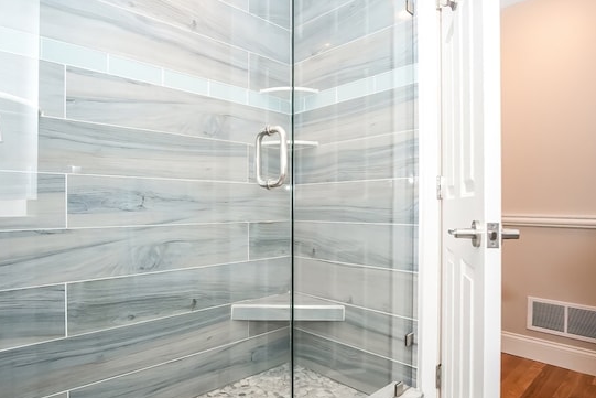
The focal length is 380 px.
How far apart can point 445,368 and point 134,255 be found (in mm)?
1273

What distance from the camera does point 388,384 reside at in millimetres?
1490

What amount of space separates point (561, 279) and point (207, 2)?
243 centimetres

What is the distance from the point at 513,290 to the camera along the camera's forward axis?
2.38m

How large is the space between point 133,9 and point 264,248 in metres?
1.20

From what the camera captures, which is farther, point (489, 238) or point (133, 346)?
point (133, 346)

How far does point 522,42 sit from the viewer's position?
2353 millimetres

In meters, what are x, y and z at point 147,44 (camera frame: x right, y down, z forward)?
(-0.62, -0.63, 1.54)

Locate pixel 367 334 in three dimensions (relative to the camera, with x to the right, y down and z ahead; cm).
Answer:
(30, 58, 161)

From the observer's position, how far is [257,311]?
1856 mm

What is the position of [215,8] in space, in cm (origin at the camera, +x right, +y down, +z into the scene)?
(-39, -89, 175)

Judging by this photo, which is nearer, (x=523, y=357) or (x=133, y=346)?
(x=133, y=346)

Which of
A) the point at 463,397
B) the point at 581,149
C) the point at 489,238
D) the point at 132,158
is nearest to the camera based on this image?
the point at 489,238

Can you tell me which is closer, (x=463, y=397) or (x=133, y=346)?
(x=463, y=397)

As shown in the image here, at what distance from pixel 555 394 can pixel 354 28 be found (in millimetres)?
2019

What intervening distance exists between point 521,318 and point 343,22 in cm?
204

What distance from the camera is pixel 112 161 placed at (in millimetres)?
1460

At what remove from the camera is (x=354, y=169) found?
5.43 ft

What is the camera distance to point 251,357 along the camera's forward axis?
1.84m

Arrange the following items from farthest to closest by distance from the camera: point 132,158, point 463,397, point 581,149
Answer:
1. point 581,149
2. point 132,158
3. point 463,397

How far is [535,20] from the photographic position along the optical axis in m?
2.31

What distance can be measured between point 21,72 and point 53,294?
76 centimetres

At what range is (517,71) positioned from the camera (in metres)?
2.36
